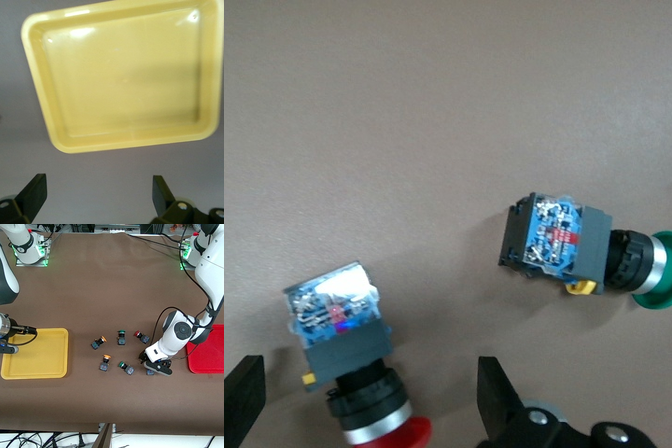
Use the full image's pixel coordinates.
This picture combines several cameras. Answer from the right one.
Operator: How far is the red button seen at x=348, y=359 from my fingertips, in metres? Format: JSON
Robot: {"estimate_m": 0.022}
